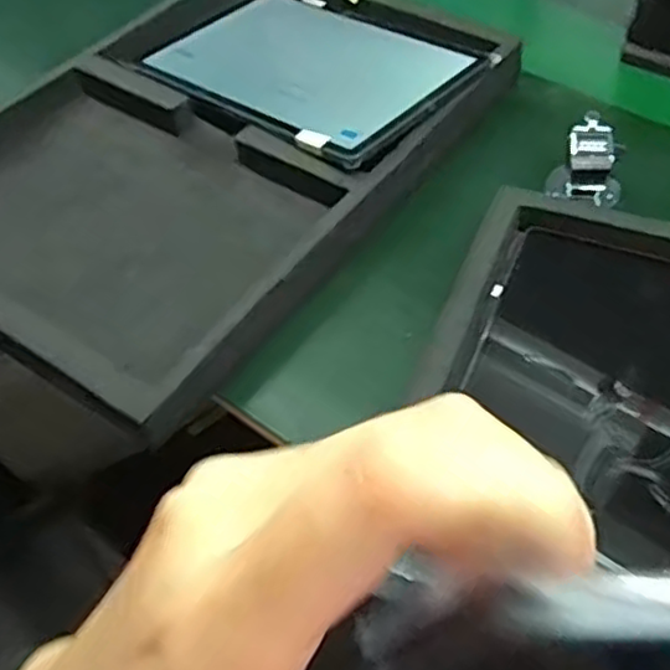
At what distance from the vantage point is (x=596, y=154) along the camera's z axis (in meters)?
0.531

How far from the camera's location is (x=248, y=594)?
0.376ft

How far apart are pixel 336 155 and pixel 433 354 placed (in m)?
0.177

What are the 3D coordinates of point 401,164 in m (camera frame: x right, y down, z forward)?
(0.051, -0.123, 0.562)

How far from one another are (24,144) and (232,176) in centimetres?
17.0

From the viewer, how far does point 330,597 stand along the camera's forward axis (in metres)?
0.112

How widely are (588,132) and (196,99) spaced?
0.302 meters

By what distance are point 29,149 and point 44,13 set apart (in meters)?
0.259

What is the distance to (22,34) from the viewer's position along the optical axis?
813mm

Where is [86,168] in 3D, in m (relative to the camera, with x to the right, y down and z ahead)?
(-0.183, -0.128, 0.625)

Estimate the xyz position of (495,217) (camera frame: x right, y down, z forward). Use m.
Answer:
(0.109, -0.079, 0.515)

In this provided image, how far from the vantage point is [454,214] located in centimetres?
59.5

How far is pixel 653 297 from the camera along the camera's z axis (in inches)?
18.74

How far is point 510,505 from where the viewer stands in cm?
10.6

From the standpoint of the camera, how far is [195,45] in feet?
2.300

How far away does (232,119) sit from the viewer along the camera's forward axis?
2.005ft

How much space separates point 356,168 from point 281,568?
17.82 inches

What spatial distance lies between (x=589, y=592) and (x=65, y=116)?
643 mm
